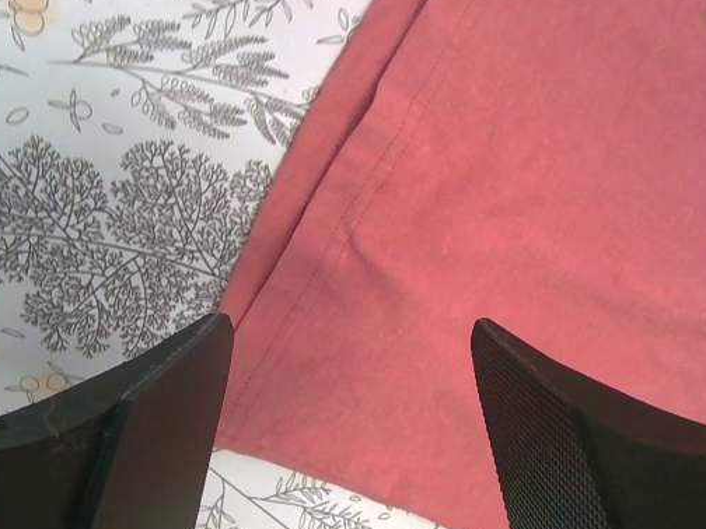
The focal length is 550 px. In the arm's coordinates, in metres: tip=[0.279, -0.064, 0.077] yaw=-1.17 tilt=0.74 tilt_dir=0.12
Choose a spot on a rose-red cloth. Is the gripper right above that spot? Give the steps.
Rose-red cloth: pixel (573, 167)
Spot straight below the gripper: (310, 284)
Gap right in the image ~ 0.107 m
Gap up in the image ~ 0.044 m
Image right, in the arm's axes = (cos(yaw), sin(yaw)) = (cos(-1.17), sin(-1.17)) = (0.390, -0.921)
Image up, in the arm's axes = (-sin(yaw), cos(yaw)) = (0.921, 0.390)
Move = gap right * image right + gap up * image up = 0.107 * (0.390, -0.921) + 0.044 * (0.921, 0.390) = (0.082, -0.081) m
Target = tip + move = (0.279, -0.064) + (0.082, -0.081) = (0.361, -0.145) m
Distance to move = sqrt(0.082**2 + (-0.081)**2) = 0.115 m
Lined up (within 0.02 m)? 0.115 >= 0.02, so no
